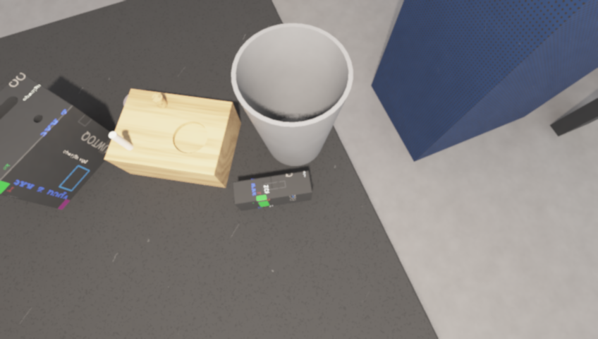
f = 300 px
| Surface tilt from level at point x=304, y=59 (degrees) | 83 |
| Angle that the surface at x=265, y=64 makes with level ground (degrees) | 83 |
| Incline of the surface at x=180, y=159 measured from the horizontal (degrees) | 0 |
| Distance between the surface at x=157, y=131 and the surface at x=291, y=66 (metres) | 0.13 |
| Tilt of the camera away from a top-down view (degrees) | 18 |
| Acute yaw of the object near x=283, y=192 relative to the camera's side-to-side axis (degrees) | 9 |
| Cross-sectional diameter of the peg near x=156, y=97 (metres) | 0.01 |
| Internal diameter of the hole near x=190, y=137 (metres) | 0.03 |
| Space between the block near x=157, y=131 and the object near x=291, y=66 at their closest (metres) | 0.03 |
